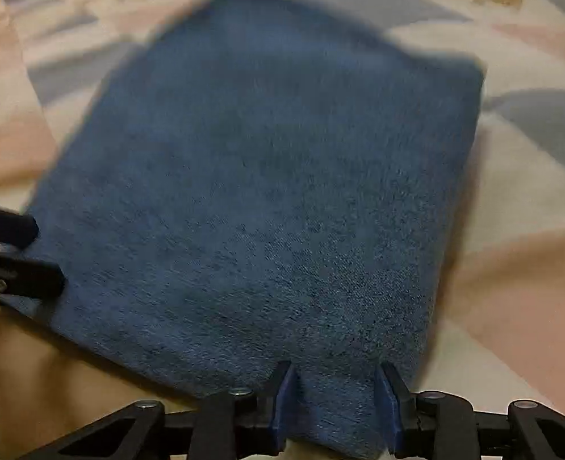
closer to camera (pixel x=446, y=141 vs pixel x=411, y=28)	Pixel x=446, y=141.
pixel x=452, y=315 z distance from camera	168 millimeters.
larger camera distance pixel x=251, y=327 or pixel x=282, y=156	Pixel x=282, y=156.
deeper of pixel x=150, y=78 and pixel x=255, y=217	Pixel x=150, y=78.
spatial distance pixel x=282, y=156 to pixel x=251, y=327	78 millimeters.
